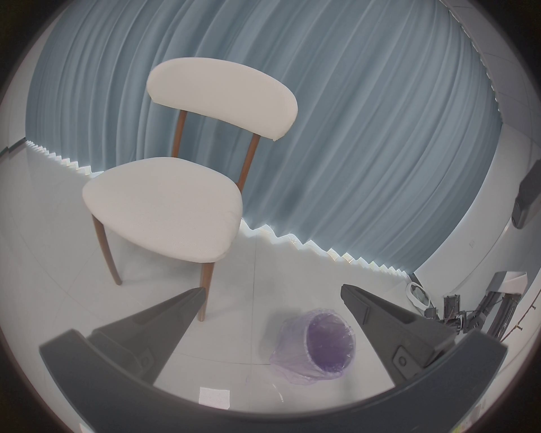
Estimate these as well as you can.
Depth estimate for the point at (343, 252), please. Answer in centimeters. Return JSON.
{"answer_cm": 110.4}

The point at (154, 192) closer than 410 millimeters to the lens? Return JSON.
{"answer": true}

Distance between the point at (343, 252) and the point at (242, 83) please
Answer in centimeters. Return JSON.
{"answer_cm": 123.7}

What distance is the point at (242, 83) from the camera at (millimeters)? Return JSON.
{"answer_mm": 300}

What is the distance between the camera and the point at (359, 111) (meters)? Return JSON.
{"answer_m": 0.535}

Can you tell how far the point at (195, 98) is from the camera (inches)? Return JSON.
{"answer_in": 12.6}

